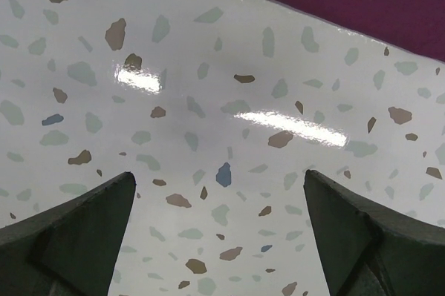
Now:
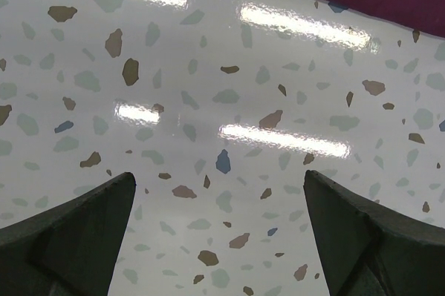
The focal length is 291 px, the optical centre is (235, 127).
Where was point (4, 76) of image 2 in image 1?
out of view
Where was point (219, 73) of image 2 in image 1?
[232, 81]
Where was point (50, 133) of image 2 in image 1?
[36, 125]
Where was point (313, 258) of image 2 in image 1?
[303, 277]
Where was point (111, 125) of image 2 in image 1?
[106, 124]
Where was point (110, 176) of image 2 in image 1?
[101, 176]
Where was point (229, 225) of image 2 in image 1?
[223, 238]
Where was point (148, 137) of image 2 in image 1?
[145, 141]
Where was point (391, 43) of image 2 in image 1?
[428, 70]
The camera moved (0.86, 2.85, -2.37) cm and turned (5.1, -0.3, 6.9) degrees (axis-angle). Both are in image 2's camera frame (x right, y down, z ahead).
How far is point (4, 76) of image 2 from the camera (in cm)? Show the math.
Same point in image 1: out of view, so can't triangulate
Depth by eye ≈ 21.1 cm
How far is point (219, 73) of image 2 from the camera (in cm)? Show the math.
Same point in image 1: (232, 81)
Lens distortion: small
With the camera's turn undone = (232, 81) rotated by (-5.1, 0.3, -6.9) degrees = (230, 108)
Parallax in y = 108 − 73 = 35 px
Pixels from centre = 108 − 127 = -19 px
Depth = (focal length × move down − pixels from centre × move ahead) / parallax = (291 × 2.85 − (-19) × (-2.37)) / 35 = (829.35 − 45.03) / 35 = 784.32 / 35 = 22.4 cm
